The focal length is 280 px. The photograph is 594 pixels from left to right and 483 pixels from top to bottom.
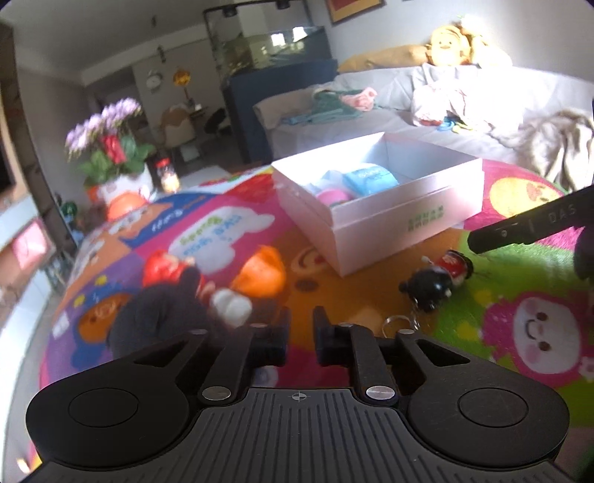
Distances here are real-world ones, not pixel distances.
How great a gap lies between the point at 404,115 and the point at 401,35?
0.74 m

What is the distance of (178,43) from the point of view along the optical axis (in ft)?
12.86

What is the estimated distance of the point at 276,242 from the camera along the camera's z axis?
13.06 inches

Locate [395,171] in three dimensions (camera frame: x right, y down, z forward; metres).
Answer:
(0.161, -0.122, 0.430)

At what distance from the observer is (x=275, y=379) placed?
0.18 meters

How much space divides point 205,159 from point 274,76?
2.23m

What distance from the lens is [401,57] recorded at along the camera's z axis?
125.2cm

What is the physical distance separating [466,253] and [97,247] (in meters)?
0.56

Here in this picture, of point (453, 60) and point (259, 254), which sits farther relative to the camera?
point (453, 60)

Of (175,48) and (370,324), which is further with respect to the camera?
(175,48)

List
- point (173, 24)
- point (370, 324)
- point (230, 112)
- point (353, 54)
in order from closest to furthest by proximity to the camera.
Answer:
1. point (370, 324)
2. point (353, 54)
3. point (230, 112)
4. point (173, 24)

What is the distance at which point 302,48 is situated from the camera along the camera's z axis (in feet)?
6.70

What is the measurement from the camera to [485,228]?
17.8 centimetres

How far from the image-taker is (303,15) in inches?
80.55

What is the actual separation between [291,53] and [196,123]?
222.8 cm

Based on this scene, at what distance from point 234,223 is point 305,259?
161 mm

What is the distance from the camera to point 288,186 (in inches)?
12.55

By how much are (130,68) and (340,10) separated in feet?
15.24

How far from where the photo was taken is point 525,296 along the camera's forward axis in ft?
0.55

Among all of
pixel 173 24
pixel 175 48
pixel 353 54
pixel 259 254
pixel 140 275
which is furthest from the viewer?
pixel 175 48

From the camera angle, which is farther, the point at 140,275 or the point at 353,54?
the point at 353,54

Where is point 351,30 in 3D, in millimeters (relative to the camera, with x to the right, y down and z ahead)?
(430, -1744, 1723)

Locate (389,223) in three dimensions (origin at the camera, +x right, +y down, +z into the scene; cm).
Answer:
(8.2, -2.0, 23.9)
